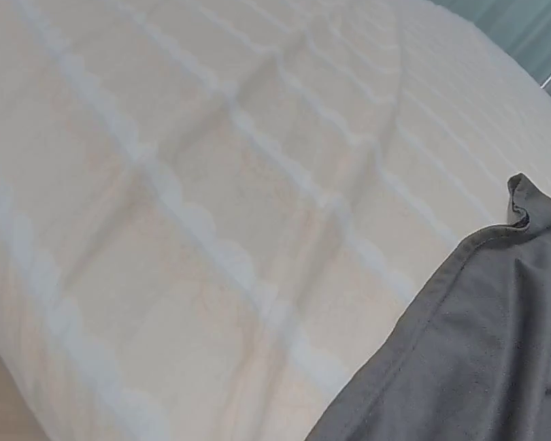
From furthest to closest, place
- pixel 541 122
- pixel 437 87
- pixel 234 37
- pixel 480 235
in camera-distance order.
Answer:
pixel 541 122, pixel 437 87, pixel 234 37, pixel 480 235

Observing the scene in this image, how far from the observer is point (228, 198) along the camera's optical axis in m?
0.205

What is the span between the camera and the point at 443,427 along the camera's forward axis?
0.429 ft

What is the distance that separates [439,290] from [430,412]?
0.260 feet

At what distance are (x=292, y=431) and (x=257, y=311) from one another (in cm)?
5.6

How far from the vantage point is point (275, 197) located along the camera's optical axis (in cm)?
21.4

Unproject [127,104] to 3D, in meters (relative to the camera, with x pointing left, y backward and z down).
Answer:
(0.094, -0.235, -0.074)

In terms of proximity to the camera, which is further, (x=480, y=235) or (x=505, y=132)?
(x=505, y=132)

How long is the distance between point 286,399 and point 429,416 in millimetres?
68

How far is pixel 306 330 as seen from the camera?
16.0 centimetres

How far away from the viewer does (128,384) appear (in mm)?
133

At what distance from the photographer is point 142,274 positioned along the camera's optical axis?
164 mm

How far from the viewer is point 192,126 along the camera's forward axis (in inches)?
9.24

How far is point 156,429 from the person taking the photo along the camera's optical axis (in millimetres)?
124

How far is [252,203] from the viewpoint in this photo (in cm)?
20.7

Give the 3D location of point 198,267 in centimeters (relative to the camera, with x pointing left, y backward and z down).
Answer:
(3.6, -17.2, 2.0)

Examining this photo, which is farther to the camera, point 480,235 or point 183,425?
point 480,235

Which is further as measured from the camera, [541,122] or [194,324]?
[541,122]

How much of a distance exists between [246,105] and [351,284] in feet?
0.499

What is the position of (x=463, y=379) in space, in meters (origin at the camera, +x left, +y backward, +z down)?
(-0.096, -0.153, 0.081)

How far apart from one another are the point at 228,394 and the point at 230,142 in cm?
15.3

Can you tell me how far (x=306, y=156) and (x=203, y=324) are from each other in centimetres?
13.7

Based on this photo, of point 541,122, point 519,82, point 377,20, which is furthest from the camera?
point 519,82
